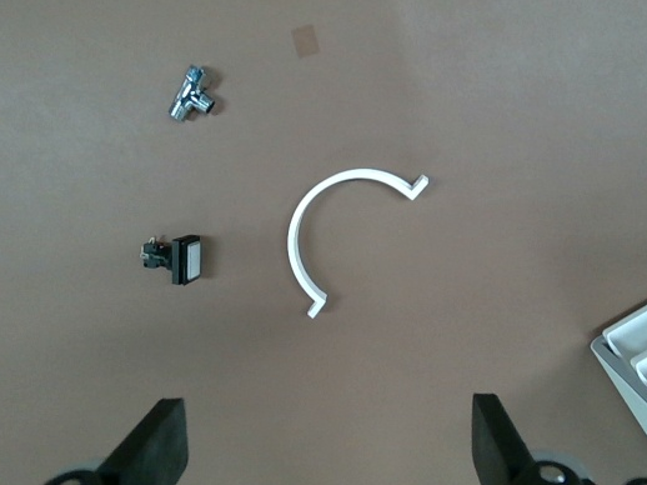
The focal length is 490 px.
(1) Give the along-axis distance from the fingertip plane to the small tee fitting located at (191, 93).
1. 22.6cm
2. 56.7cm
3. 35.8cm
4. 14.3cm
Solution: 3
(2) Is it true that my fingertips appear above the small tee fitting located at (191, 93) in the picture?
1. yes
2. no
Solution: 2
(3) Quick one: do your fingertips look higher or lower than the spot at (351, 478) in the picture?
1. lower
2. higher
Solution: 2
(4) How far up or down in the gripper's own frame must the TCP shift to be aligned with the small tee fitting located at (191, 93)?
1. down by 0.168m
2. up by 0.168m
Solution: 2
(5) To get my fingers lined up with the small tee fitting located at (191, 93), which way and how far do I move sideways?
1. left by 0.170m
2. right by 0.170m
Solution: 1
